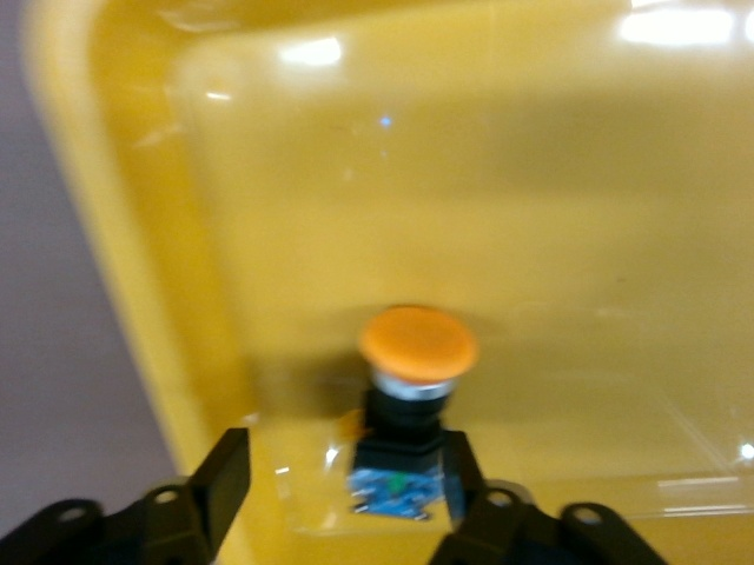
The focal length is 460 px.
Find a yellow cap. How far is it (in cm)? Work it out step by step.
Pixel: (417, 344)
Opposite edges: (368, 324), (472, 365)
Size in pixels = √((472 − 368)² + (365 − 324)²) = 112 px
Real size ≈ 3.8 cm
Distance = focal length × real size / size in pixels = 460 × 3.8 / 112 = 15.6 cm
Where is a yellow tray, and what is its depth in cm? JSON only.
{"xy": [289, 170], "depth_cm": 15.2}
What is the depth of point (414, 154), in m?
0.149
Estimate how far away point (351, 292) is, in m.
0.168
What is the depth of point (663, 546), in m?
0.203
